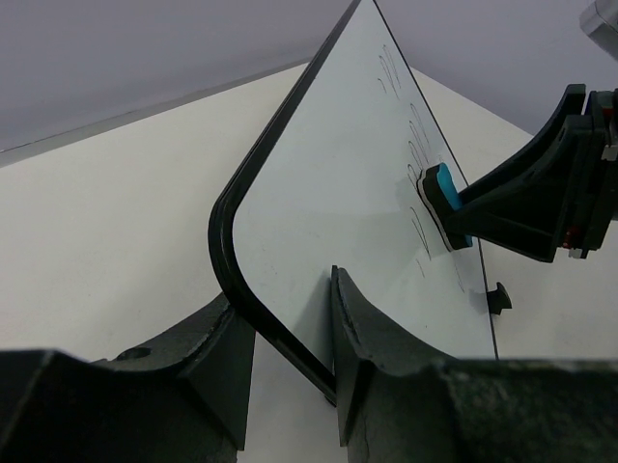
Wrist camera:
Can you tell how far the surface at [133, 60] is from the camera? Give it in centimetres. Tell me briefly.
In this image, the depth of the surface at [133, 60] is roughly 47.6 cm.
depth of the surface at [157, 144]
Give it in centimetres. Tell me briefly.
From the viewpoint of this photo, the surface at [157, 144] is 44.8 cm away.
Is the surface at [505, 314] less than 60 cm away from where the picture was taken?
Yes
